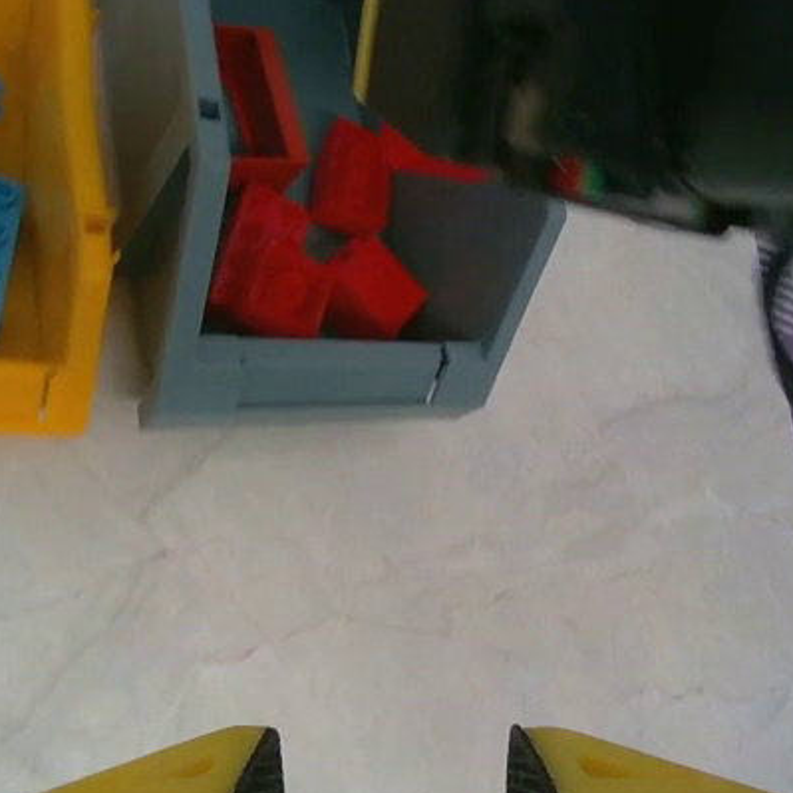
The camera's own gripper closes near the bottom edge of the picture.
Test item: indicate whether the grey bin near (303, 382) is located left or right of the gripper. Left
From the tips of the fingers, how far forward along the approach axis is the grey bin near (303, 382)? About 21.9 centimeters
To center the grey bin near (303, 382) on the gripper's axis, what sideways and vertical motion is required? 3.4 centimeters left, 2.9 centimeters down
